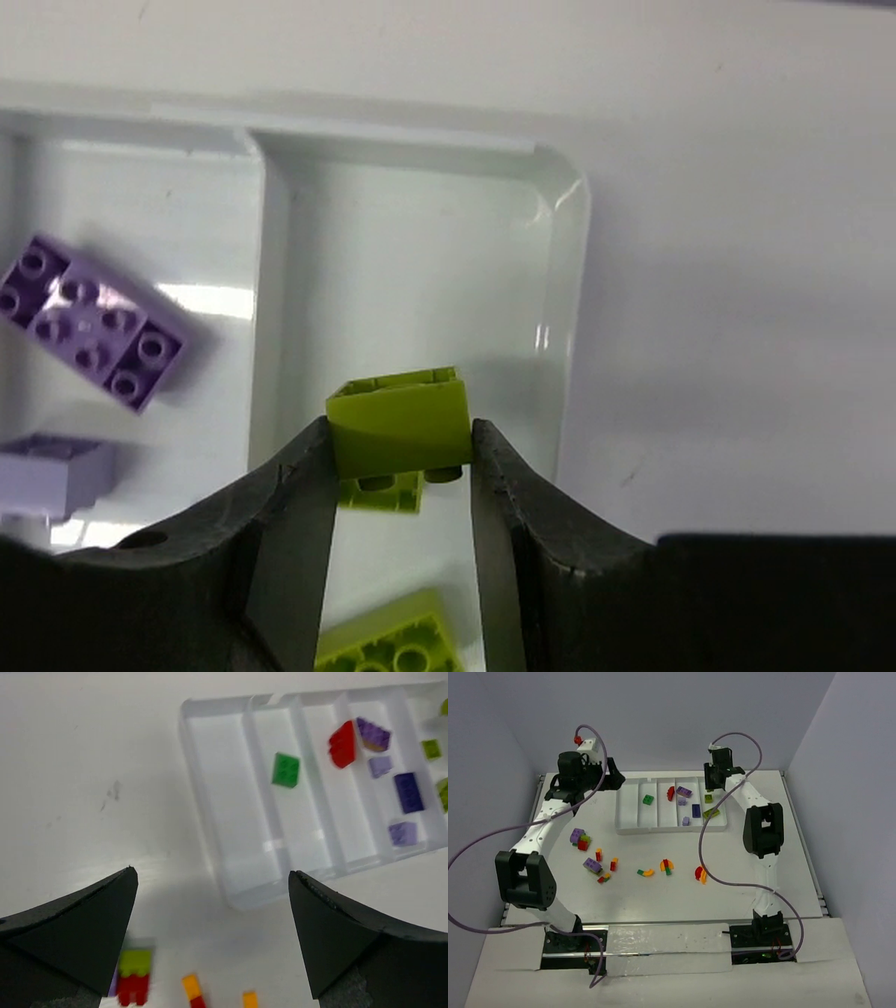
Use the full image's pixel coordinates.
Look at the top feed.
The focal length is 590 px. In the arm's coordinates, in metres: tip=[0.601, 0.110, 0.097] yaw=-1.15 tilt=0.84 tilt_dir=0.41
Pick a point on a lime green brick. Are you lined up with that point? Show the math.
Lime green brick: pixel (400, 405)
Where the gripper would land if it went straight down: (404, 433)
Offset right in the image ≈ 0.000 m
Offset up in the image ≈ 0.009 m
Image right, in the arm's axes = (cos(yaw), sin(yaw)) = (cos(-1.15), sin(-1.15)) = (0.408, -0.913)
Image up, in the arm's axes = (-sin(yaw), cos(yaw)) = (0.913, 0.408)
Move = offset right × image right + offset up × image up = 0.000 × (0.408, -0.913) + 0.009 × (0.913, 0.408) = (0.008, 0.004) m
Goal = tip + move = (0.601, 0.110) + (0.008, 0.004) = (0.609, 0.114) m
Length of the move = √(0.008² + 0.004²) = 0.009 m
Lined up (within 0.02 m)? 0.009 < 0.02, so yes
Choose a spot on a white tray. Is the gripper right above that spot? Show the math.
White tray: pixel (572, 227)
Where the gripper would land if it went straight down: (404, 433)
Offset right in the image ≈ 0.053 m
Offset up in the image ≈ 0.060 m
Image right, in the arm's axes = (cos(yaw), sin(yaw)) = (cos(-1.15), sin(-1.15)) = (0.408, -0.913)
Image up, in the arm's axes = (-sin(yaw), cos(yaw)) = (0.913, 0.408)
Move = offset right × image right + offset up × image up = 0.053 × (0.408, -0.913) + 0.060 × (0.913, 0.408) = (0.076, -0.024) m
Goal = tip + move = (0.601, 0.110) + (0.076, -0.024) = (0.677, 0.086) m
Length of the move = √(0.076² + (-0.024)²) = 0.080 m
Lined up (within 0.02 m)? 0.080 ≥ 0.02, so no
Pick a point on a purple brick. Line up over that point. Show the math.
Purple brick: pixel (90, 321)
Where the gripper would land if it went straight down: (404, 433)
Offset right in the image ≈ -0.107 m
Offset up in the image ≈ 0.029 m
Image right, in the arm's axes = (cos(yaw), sin(yaw)) = (cos(-1.15), sin(-1.15)) = (0.408, -0.913)
Image up, in the arm's axes = (-sin(yaw), cos(yaw)) = (0.913, 0.408)
Move = offset right × image right + offset up × image up = -0.107 × (0.408, -0.913) + 0.029 × (0.913, 0.408) = (-0.017, 0.110) m
Goal = tip + move = (0.601, 0.110) + (-0.017, 0.110) = (0.584, 0.220) m
Length of the move = √((-0.017)² + 0.110²) = 0.111 m
Lined up to begin with (within 0.02 m)? 0.111 ≥ 0.02, so no
